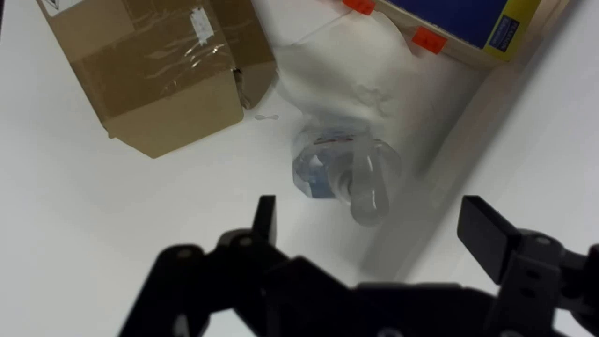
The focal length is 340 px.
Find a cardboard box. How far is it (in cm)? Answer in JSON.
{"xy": [173, 89], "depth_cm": 26.0}
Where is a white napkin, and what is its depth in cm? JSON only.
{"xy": [346, 65], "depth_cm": 31.5}
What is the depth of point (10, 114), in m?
0.314
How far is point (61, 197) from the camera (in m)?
0.334
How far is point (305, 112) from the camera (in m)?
0.324
